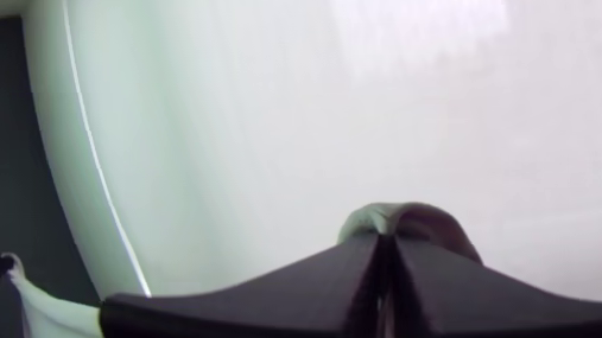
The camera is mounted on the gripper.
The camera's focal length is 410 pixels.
Please tell me the depth of pixel 70,195 as seen from the camera. A rough figure will do. Approximately 1536 mm.
Roughly how far is pixel 454,77 from pixel 62,132 in the actual scene? A rough figure will do. Just about 1463 mm.
depth of pixel 133,77
A rough figure will do. Depth: 1024 mm.
Need the farther of pixel 62,132 and pixel 187,244 from the camera. Looks like pixel 62,132.
